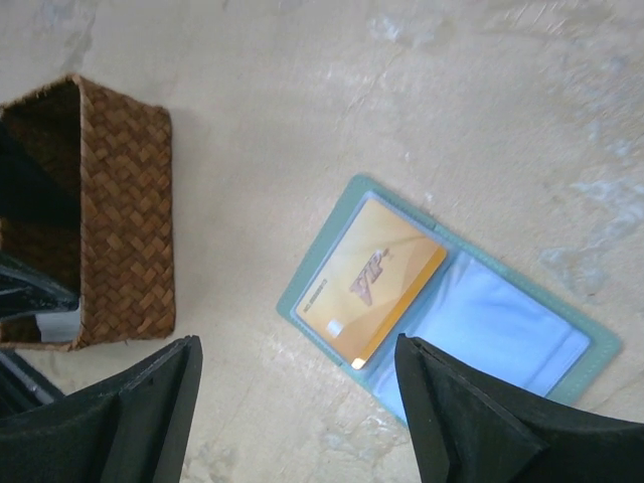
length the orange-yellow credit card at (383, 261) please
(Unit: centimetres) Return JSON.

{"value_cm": 8.6}

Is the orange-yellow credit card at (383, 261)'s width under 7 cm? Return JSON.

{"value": true}

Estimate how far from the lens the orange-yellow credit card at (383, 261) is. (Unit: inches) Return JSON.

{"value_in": 9.7}

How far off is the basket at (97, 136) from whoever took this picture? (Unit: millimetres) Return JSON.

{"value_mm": 294}

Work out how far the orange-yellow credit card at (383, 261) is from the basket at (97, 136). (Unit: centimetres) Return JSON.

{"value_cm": 20.8}

